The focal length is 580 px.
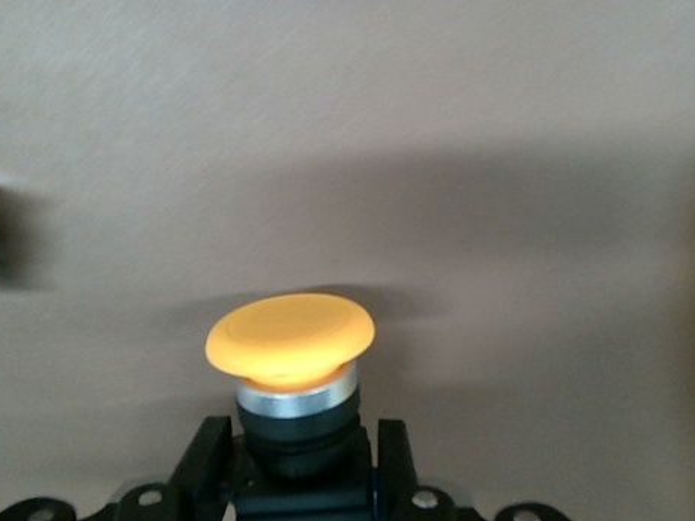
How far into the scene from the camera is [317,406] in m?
0.129

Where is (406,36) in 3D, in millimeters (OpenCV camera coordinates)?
(16, -60, 154)

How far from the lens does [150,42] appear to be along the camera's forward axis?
15.6cm

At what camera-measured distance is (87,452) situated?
0.602 feet

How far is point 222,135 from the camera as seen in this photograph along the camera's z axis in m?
0.161

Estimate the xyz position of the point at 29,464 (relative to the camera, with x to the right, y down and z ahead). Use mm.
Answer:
(-101, 65, 185)

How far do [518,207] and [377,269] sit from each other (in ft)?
0.143

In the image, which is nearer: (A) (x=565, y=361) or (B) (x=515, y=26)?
(B) (x=515, y=26)

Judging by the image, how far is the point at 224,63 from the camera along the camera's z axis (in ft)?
0.515

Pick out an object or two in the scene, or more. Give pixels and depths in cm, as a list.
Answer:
- black yellow-capped button [291, 340]: 13.0 cm

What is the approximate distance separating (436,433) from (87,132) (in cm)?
13.5

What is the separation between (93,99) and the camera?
16.0 cm

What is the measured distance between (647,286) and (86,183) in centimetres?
16.4

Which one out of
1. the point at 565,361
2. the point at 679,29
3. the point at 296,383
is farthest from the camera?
the point at 565,361

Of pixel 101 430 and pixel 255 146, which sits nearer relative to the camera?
pixel 255 146

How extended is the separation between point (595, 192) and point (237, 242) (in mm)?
102

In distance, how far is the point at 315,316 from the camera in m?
0.140

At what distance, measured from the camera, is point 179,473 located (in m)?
0.129
